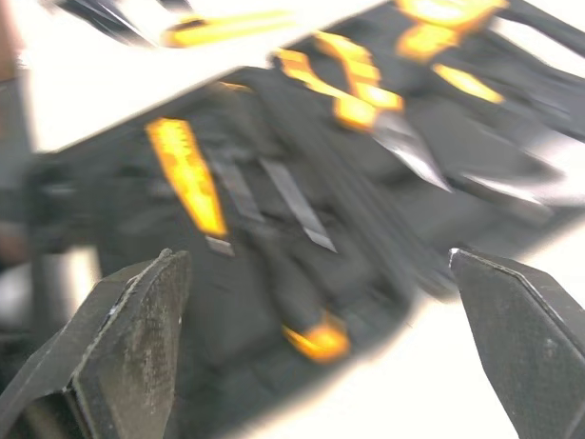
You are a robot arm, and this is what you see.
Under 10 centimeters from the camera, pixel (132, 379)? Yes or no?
yes
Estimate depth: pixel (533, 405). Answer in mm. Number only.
67
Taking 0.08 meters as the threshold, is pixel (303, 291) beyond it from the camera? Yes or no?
yes
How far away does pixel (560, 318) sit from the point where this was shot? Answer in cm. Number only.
6.1
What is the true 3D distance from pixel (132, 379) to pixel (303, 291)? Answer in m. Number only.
0.136
